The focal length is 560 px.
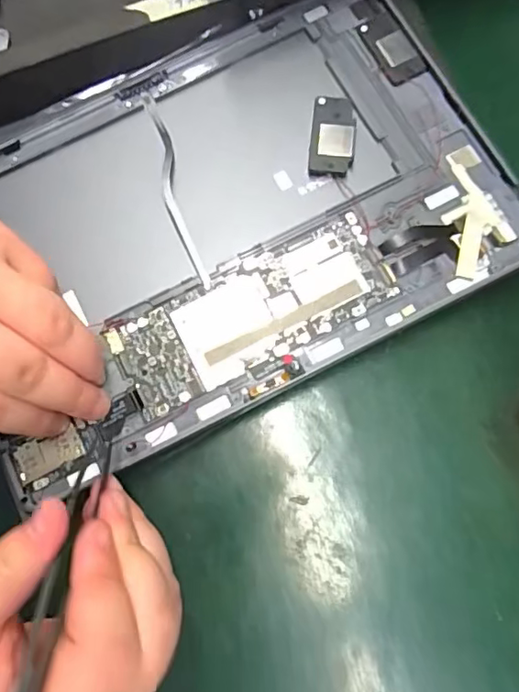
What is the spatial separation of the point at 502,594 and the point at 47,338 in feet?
0.697

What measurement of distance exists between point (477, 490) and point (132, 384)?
159 millimetres

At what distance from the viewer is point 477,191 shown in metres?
0.259

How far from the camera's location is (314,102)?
26.9 cm

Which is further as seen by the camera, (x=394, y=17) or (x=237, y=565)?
(x=394, y=17)

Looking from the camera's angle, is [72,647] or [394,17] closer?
[72,647]

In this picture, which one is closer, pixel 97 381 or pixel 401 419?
pixel 97 381

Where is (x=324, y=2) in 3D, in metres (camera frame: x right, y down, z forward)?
(0.032, -0.171, 0.281)

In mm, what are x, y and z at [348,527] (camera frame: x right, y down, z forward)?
(39, 81, 250)

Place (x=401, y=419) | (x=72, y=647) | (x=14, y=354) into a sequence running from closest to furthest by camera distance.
(x=72, y=647)
(x=14, y=354)
(x=401, y=419)

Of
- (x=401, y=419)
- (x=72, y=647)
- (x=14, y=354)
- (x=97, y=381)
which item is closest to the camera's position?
(x=72, y=647)

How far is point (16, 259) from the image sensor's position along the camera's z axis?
19.8cm

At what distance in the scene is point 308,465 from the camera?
0.255 m

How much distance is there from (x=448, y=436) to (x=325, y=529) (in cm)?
7.0

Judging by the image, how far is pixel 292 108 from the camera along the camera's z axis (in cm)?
26.9

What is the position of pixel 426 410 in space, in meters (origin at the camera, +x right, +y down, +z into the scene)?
(0.076, 0.029, 0.260)

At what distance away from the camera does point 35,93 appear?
0.270m

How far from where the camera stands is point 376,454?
0.840 ft

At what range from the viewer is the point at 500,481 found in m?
0.254

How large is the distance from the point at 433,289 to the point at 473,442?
0.072 metres

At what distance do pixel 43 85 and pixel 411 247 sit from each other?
19.3 centimetres

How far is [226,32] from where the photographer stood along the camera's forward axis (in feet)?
0.896

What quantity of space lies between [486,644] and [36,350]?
216 mm
